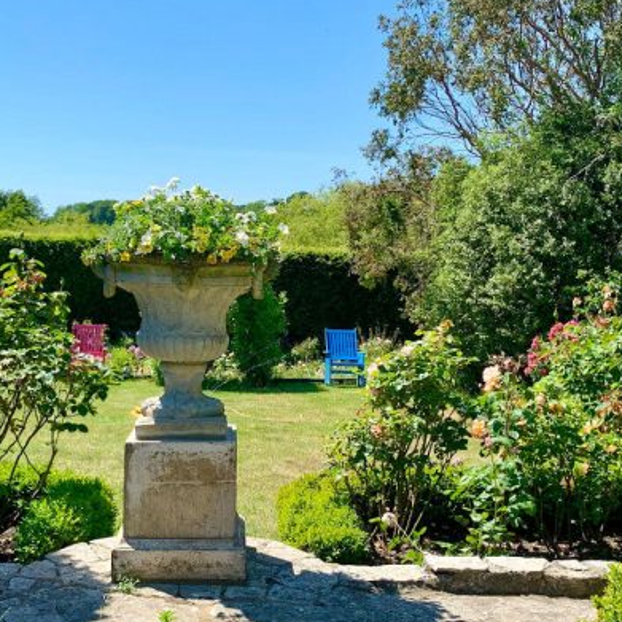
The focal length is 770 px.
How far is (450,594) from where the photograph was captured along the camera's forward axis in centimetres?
376

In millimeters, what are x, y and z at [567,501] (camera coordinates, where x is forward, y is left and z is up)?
(4464, -1414, -1056)

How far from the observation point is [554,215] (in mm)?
10909

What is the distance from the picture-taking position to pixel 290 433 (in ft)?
28.0

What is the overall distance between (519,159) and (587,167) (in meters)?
0.93

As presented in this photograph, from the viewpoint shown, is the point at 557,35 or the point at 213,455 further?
the point at 557,35

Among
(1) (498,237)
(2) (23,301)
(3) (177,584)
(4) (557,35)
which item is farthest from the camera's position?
(4) (557,35)

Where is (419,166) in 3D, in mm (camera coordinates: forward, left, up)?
(15291, -2128, 2879)

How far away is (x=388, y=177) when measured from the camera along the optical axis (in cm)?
1526

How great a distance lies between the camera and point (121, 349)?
14152 millimetres

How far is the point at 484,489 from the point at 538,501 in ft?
1.13

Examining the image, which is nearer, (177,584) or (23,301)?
(177,584)

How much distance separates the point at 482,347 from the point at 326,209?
21.4 metres

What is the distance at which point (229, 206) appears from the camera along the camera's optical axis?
3.73m

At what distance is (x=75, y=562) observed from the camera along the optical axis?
3787 millimetres

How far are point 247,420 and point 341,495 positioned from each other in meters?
4.73

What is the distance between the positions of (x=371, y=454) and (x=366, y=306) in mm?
12430

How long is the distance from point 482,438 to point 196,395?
1.64 meters

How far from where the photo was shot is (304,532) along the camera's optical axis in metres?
4.21

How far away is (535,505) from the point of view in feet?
13.9

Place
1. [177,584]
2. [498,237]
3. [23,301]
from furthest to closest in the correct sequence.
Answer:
[498,237] > [23,301] > [177,584]

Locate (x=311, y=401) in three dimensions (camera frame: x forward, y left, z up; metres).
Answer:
(11.00, 0.01, -1.28)

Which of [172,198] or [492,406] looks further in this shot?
[492,406]
